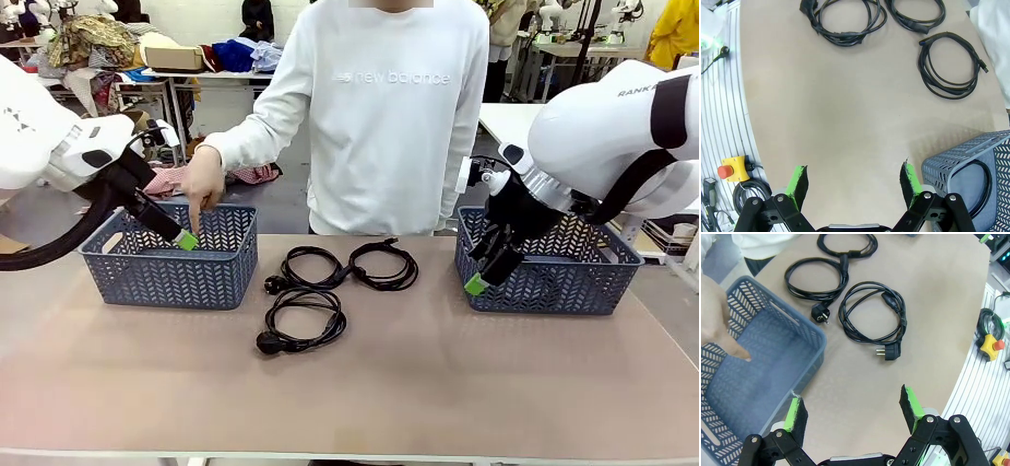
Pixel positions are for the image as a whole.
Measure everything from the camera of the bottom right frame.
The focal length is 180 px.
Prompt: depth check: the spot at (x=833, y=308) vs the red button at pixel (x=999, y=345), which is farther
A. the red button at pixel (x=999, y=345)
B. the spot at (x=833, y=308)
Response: A

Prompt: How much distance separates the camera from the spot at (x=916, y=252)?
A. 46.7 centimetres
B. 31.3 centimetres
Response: A

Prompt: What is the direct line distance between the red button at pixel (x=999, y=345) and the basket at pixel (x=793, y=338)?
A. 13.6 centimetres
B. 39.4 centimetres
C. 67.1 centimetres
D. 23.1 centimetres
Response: C

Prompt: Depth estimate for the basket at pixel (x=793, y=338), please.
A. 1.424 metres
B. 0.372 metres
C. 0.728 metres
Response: B

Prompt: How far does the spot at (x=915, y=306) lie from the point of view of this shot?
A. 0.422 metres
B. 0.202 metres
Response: A

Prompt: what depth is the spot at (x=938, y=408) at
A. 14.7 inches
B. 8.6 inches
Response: A

